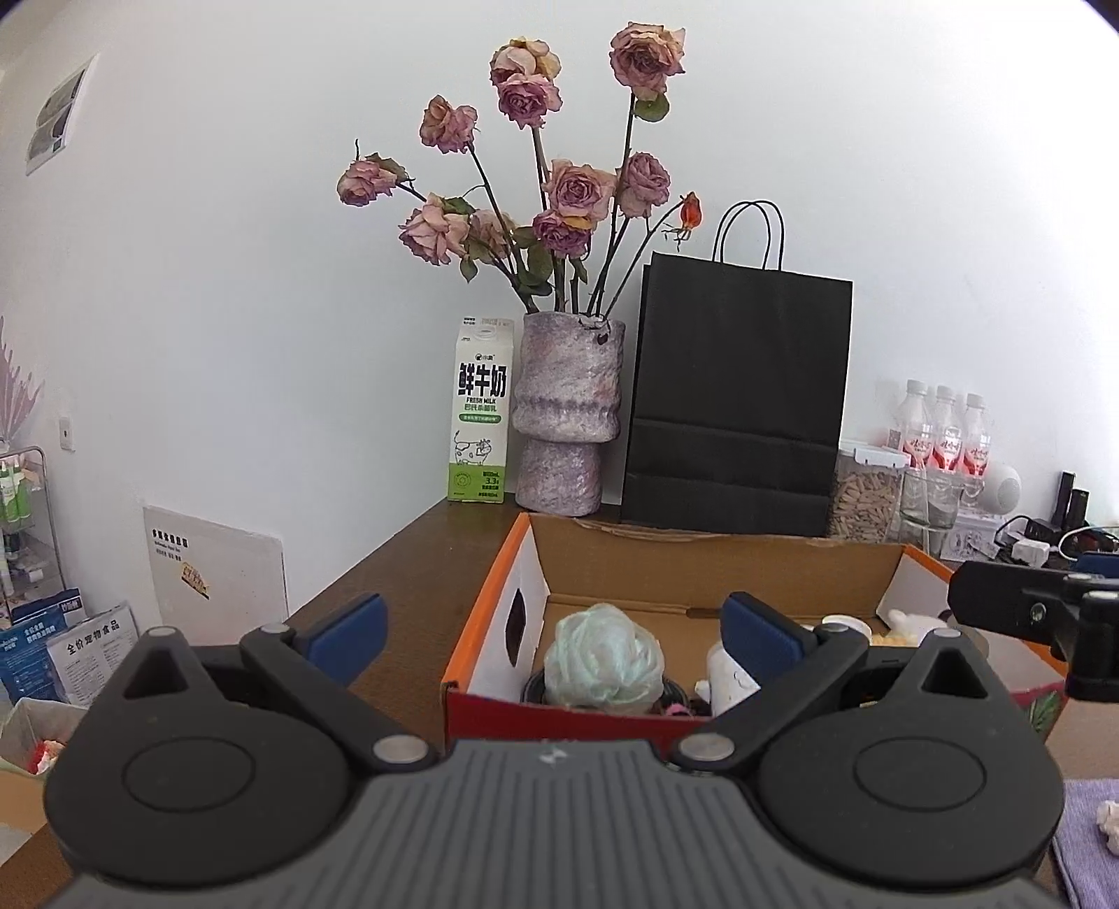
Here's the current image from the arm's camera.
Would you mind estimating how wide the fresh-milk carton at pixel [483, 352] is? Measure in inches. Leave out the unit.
2.8

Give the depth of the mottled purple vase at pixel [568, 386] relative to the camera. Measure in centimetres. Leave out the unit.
59.2

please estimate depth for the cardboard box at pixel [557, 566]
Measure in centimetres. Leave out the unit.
39.6

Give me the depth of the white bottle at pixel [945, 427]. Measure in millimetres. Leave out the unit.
603

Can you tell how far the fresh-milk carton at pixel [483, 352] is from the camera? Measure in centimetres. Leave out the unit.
62.8

